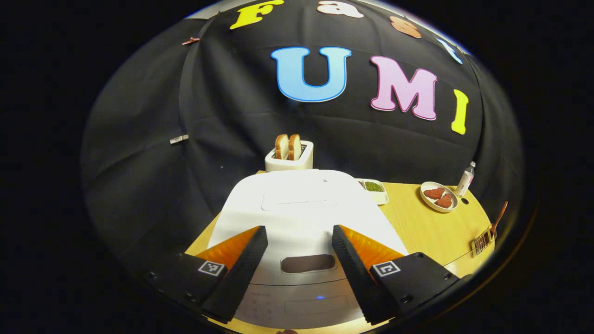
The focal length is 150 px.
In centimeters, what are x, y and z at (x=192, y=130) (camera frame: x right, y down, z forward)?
(-55.1, -23.9, 60.4)

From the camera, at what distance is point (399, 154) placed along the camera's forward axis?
55.6 cm

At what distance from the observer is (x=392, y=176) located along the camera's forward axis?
61.2 cm

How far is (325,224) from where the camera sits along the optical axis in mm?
194

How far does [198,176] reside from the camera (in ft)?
2.298

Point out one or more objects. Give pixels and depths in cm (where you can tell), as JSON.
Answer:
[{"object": "rice cooker", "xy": [301, 218]}, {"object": "white toaster", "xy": [289, 164], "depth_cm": 41.4}]

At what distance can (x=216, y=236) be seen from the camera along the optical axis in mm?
167

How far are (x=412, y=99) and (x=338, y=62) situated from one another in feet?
1.192

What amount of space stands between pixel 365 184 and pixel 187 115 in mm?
926

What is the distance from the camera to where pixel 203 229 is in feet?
2.389

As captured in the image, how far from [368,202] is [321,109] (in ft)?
1.547

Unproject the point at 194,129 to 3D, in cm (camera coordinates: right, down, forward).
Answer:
(-53.6, -24.4, 60.6)

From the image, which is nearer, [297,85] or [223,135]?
[297,85]

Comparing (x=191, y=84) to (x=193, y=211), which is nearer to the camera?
(x=191, y=84)

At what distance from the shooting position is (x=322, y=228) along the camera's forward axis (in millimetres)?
188

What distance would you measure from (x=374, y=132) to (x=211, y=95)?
0.780 m

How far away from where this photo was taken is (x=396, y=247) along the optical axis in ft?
0.440

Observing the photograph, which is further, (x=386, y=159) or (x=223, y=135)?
(x=223, y=135)
